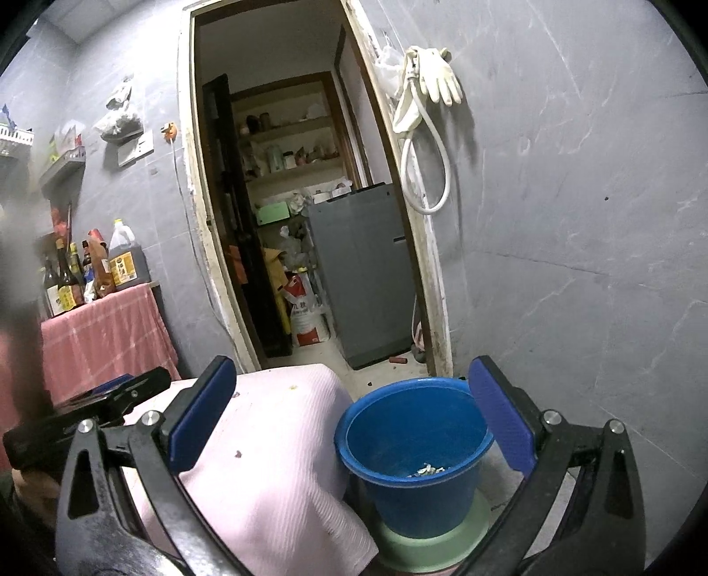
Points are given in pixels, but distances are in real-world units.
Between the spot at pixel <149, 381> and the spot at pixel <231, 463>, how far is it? 18.9 centimetres.
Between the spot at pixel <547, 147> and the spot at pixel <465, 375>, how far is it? 91.1 centimetres.
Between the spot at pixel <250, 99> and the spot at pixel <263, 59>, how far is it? 39.1 centimetres.
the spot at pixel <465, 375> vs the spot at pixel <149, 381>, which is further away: The spot at pixel <465, 375>.
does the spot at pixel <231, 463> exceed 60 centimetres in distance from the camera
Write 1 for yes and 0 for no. 0
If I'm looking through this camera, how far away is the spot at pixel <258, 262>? 164.4 centimetres.
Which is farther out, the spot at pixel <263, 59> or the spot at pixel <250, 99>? The spot at pixel <250, 99>.
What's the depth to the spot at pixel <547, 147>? 39.6 centimetres.
